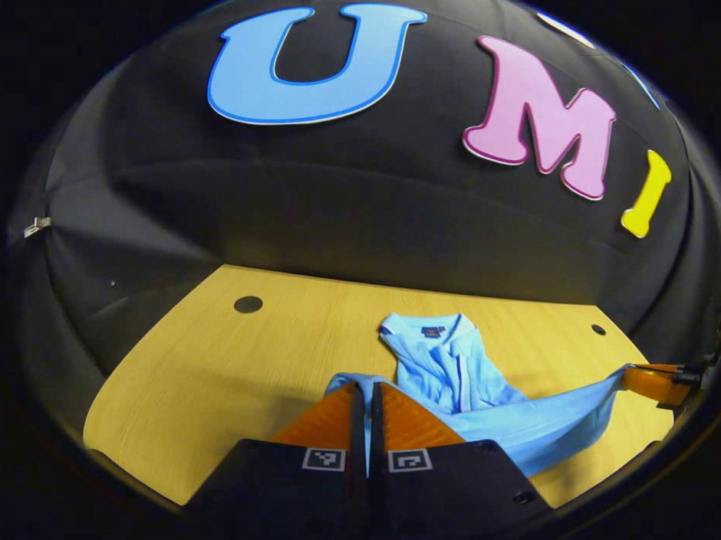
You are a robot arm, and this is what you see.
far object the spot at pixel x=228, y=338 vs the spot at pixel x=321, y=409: the spot at pixel x=228, y=338
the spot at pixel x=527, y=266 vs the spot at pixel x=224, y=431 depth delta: 24.6 cm
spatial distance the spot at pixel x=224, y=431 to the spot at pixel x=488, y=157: 53.4 cm
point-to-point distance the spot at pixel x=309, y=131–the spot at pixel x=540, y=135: 36.8 cm
